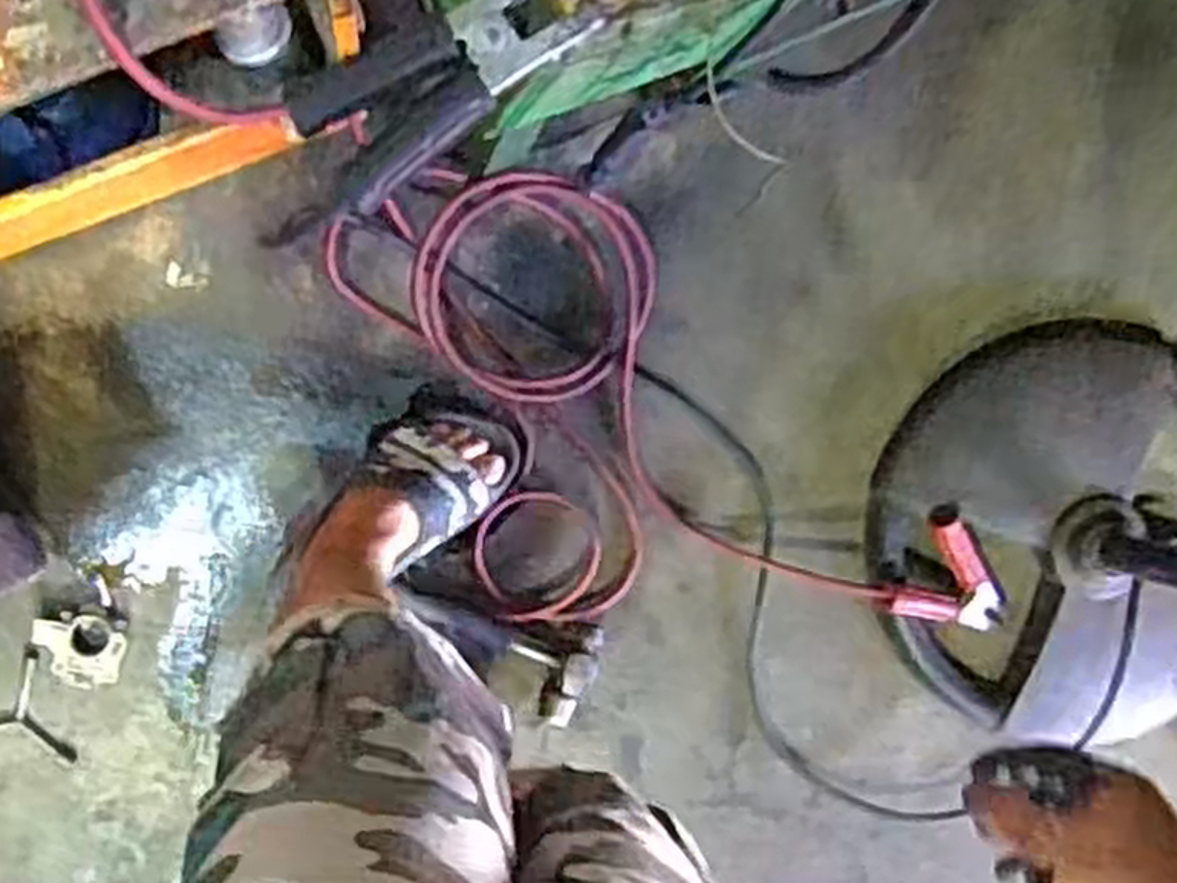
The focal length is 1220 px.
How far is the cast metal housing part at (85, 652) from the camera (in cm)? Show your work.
Endpoints: (31, 647), (127, 647)
Physical size ≈ 9.7 cm
Apparent size = 127 - 31 = 96 px
Distance = focal length * physical size / apparent size = 1220 * 9.7 / 96 = 123.3 cm
